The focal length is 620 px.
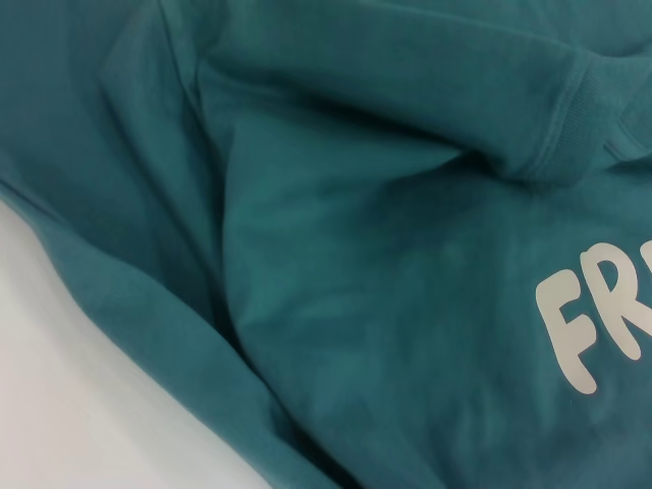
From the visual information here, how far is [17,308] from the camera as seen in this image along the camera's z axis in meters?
0.204

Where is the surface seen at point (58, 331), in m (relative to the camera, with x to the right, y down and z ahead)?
(-0.085, 0.027, 0.205)

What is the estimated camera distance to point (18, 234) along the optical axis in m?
0.213

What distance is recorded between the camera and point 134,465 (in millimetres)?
197

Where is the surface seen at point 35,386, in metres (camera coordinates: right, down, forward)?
(-0.089, 0.043, 0.197)

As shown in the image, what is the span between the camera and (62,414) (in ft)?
0.643

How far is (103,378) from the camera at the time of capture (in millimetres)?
203

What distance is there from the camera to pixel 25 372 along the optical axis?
19.7 cm

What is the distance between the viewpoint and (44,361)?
7.88 inches

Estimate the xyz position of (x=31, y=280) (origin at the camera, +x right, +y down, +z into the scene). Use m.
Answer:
(-0.096, 0.011, 0.208)

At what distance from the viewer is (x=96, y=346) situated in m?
0.206

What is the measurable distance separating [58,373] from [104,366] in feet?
0.045

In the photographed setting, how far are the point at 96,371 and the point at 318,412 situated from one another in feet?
0.250

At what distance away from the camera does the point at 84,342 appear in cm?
20.6
